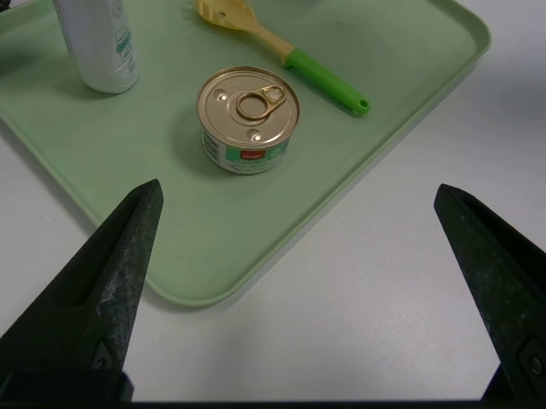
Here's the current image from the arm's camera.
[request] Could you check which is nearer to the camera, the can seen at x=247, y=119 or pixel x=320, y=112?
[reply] can seen at x=247, y=119
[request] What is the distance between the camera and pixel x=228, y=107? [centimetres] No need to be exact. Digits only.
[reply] 23
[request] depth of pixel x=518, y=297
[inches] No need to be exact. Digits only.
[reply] 3
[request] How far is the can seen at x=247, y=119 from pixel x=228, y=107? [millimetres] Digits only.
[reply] 15
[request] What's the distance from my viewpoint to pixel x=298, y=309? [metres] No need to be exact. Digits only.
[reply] 0.22
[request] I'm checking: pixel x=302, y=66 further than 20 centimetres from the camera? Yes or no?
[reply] Yes
